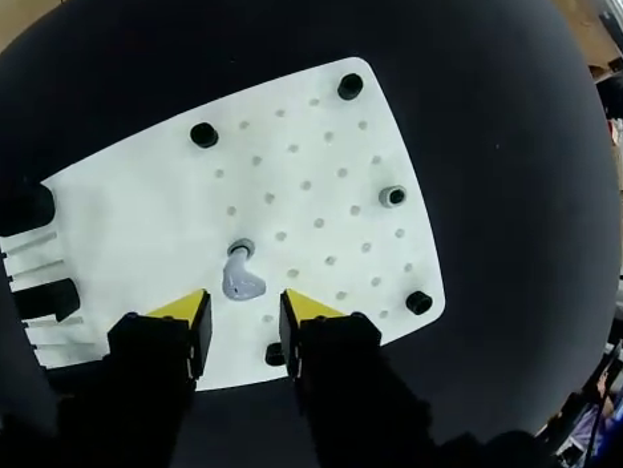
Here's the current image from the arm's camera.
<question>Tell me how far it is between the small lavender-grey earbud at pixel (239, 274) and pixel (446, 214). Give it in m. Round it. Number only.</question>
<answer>0.12</answer>
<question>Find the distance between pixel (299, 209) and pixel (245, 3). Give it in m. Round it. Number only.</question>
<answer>0.14</answer>
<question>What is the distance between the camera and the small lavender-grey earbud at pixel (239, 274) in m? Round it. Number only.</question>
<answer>0.11</answer>
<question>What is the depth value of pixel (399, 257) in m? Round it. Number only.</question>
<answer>0.15</answer>
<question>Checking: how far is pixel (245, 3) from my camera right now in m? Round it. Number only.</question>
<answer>0.13</answer>
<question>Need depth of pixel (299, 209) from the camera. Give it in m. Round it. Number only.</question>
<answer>0.14</answer>
